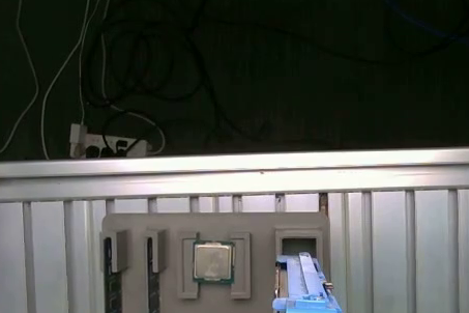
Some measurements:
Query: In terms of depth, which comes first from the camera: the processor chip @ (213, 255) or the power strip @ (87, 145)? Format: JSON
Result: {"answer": "processor chip"}
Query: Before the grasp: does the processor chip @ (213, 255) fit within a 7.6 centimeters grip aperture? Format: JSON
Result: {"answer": true}
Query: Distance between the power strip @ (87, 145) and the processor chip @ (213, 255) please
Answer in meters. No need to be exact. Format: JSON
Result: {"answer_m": 1.02}
